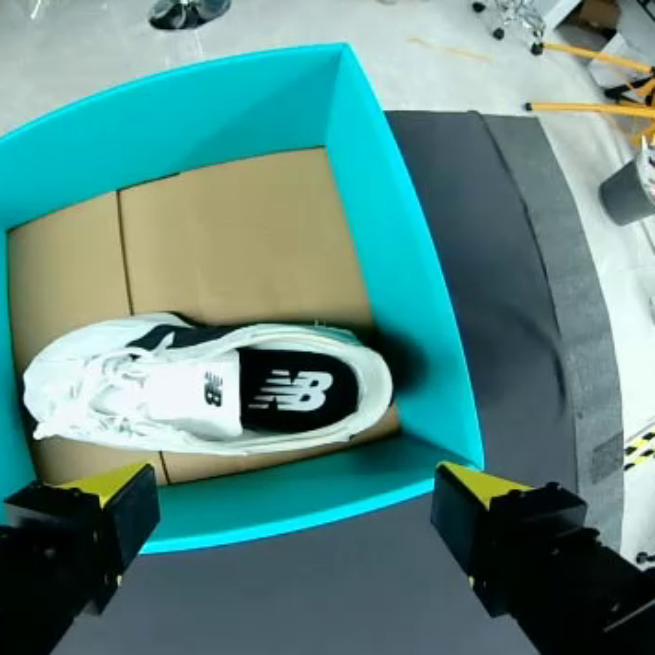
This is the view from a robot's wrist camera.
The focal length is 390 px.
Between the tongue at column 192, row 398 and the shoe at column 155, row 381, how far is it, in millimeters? 27 millimeters
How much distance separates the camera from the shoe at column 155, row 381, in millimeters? 232 millimeters
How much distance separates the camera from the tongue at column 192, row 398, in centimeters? 22.9 centimeters
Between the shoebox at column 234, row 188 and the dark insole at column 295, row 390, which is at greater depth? The shoebox
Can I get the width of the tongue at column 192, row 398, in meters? 0.044 meters
